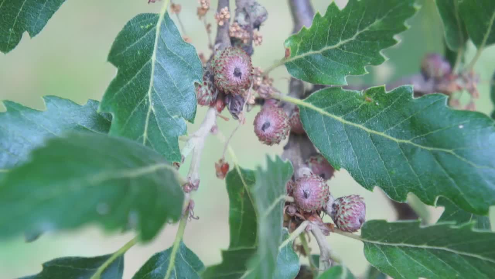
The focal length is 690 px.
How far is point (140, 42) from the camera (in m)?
0.209
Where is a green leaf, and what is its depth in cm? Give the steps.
Pixel: (153, 84)
Opposite edges: (149, 13), (155, 149)
Apparent size = sqrt((155 - 149)^2 + (149 - 13)^2) = 136 px
Physical size: about 4.0 cm
Depth = focal length * physical size / apparent size = 690 * 4.0 / 136 = 20.3 cm
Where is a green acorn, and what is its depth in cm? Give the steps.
Pixel: (232, 70)
Opposite edges: (228, 47), (236, 93)
Apparent size = sqrt((236 - 228)^2 + (93 - 47)^2) = 47 px
Physical size: about 1.5 cm
Depth = focal length * physical size / apparent size = 690 * 1.5 / 47 = 22.0 cm
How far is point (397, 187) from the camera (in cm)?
20.4
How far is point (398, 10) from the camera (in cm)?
19.5
